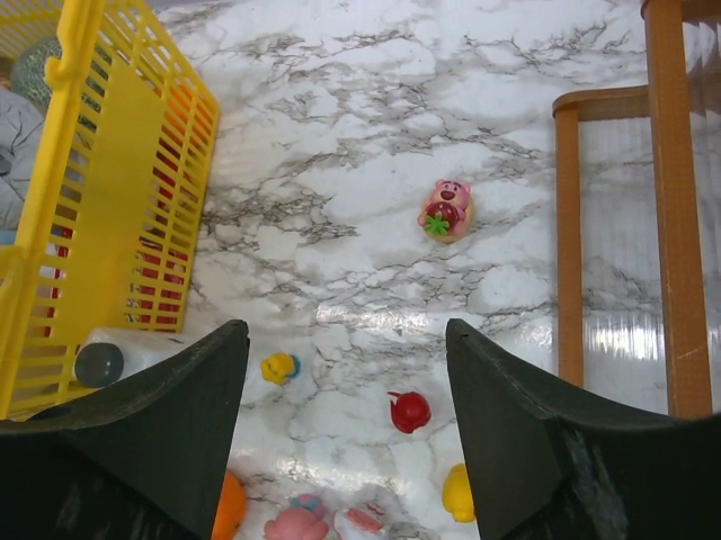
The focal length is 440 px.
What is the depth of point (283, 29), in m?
0.58
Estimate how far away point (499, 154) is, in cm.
47.4
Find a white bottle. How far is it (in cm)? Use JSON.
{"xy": [114, 353], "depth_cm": 34.4}
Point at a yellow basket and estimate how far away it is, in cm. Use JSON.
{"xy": [101, 253], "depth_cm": 38.8}
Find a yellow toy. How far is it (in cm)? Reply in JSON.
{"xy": [282, 366], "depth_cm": 43.9}
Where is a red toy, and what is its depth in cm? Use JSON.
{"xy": [411, 410], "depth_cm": 39.9}
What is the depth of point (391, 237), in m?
0.49
